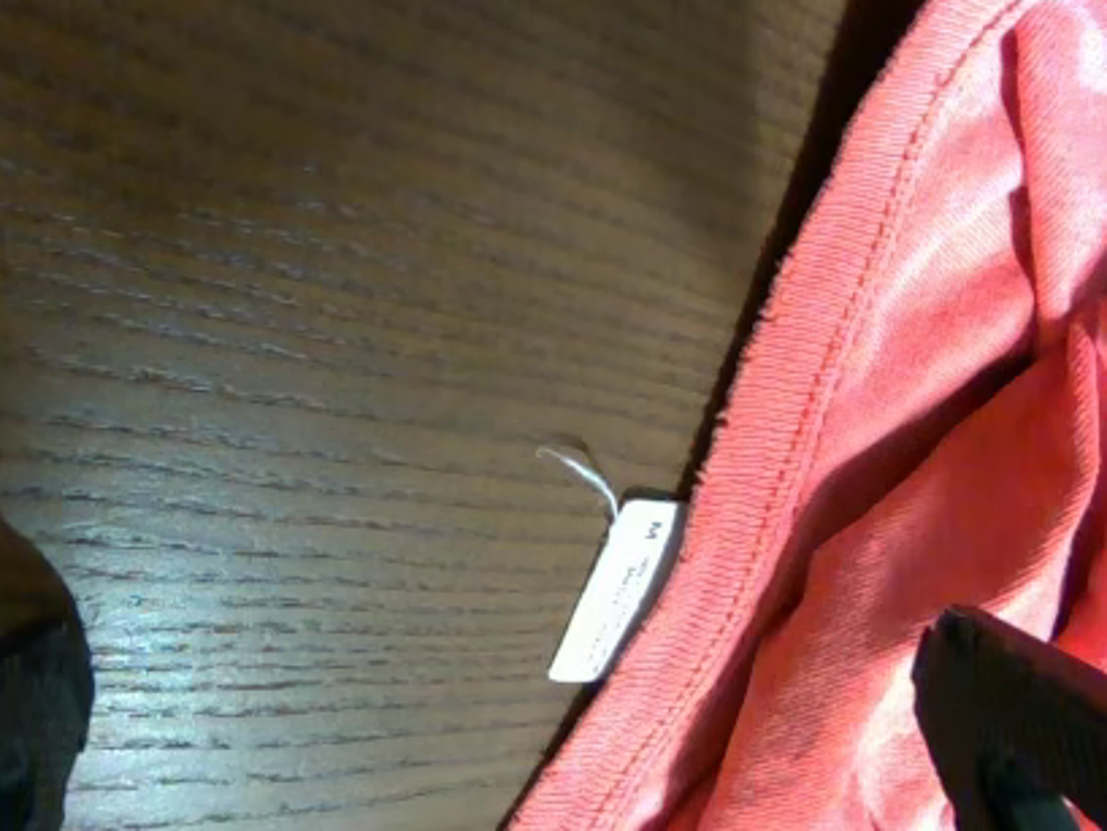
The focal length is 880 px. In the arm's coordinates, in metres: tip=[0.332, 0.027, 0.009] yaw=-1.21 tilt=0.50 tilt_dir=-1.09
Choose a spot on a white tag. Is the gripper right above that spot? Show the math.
White tag: pixel (642, 529)
Going straight down, the gripper lands at: (406, 539)
Error right in the picture: about 0.037 m
Error up in the picture: about -0.009 m
Picture right, in the arm's axes = (cos(yaw), sin(yaw)) = (cos(-1.21), sin(-1.21)) = (0.353, -0.936)
Picture up, in the arm's axes = (-sin(yaw), cos(yaw)) = (0.936, 0.353)
Move = error right * picture right + error up * picture up = 0.037 * (0.353, -0.936) + (-0.009) * (0.936, 0.353) = (0.005, -0.038) m
Target = tip + move = (0.332, 0.027) + (0.005, -0.038) = (0.337, -0.011) m
Length of the move = sqrt(0.005^2 + (-0.038)^2) = 0.038 m
Lined up (within 0.02 m)? 0.038 >= 0.02, so no
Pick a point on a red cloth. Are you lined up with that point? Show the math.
Red cloth: pixel (1040, 437)
Going straight down, the gripper lands at: (406, 539)
Error right in the picture: about 0.094 m
Error up in the picture: about 0.004 m
Picture right, in the arm's axes = (cos(yaw), sin(yaw)) = (cos(-1.21), sin(-1.21)) = (0.353, -0.936)
Picture up, in the arm's axes = (-sin(yaw), cos(yaw)) = (0.936, 0.353)
Move = error right * picture right + error up * picture up = 0.094 * (0.353, -0.936) + 0.004 * (0.936, 0.353) = (0.037, -0.087) m
Target = tip + move = (0.332, 0.027) + (0.037, -0.087) = (0.369, -0.060) m
Length of the move = sqrt(0.037^2 + (-0.087)^2) = 0.095 m
Lined up (within 0.02 m)? 0.095 >= 0.02, so no
